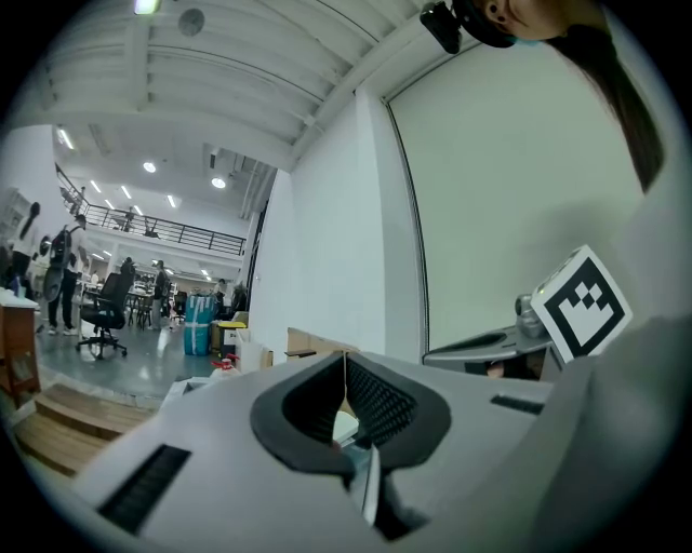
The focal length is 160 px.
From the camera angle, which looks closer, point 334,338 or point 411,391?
point 411,391

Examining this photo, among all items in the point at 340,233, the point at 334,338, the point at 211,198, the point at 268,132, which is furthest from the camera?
the point at 211,198

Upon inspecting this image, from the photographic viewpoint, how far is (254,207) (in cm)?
594.2

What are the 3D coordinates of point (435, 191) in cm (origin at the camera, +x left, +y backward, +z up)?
(-36.2, -56.5, 33.1)

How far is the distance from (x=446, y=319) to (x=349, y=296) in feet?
1.076

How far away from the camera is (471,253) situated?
1.444 feet

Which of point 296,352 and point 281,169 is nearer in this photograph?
point 296,352

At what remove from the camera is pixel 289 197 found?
1.549 meters

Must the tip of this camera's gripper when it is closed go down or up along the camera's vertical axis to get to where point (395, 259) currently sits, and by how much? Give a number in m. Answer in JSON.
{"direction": "up", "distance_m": 0.096}

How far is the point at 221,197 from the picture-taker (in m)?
5.043

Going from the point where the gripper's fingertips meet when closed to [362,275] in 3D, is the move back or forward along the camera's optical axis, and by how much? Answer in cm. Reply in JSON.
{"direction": "forward", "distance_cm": 38.6}

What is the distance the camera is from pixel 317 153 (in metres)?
1.217

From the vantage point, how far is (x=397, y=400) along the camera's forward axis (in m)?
0.062

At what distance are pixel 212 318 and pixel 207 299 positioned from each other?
31.3cm

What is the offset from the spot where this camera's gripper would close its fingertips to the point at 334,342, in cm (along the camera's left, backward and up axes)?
(4.3, -42.5, -18.5)

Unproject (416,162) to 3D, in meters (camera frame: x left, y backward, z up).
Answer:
(-0.341, -0.648, 0.530)

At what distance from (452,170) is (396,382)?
762 millimetres

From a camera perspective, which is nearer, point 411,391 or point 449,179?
point 411,391

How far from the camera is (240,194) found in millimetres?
5400

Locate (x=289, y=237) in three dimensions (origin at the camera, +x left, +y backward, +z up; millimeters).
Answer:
(439, -1231, 292)

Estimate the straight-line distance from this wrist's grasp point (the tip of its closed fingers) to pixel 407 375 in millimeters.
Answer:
45

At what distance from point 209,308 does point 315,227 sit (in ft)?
7.686

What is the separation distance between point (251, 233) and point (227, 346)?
534.7 centimetres

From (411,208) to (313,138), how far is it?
1523 millimetres

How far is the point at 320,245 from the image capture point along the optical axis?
79.3 centimetres

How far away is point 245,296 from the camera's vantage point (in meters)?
4.201

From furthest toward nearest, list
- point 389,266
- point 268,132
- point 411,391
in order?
point 268,132 > point 389,266 > point 411,391
